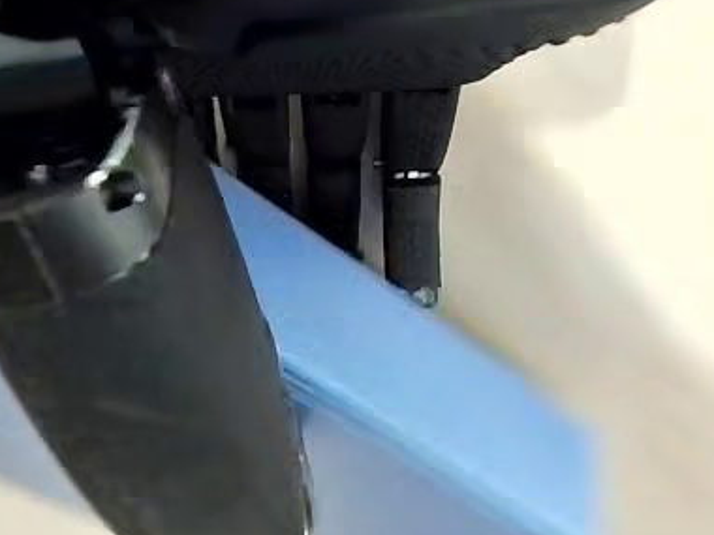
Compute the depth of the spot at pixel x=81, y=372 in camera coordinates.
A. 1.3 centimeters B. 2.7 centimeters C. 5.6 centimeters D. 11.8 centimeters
C

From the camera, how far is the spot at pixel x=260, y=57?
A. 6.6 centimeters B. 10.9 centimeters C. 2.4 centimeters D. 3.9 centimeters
A

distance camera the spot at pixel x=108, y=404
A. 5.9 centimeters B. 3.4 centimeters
A

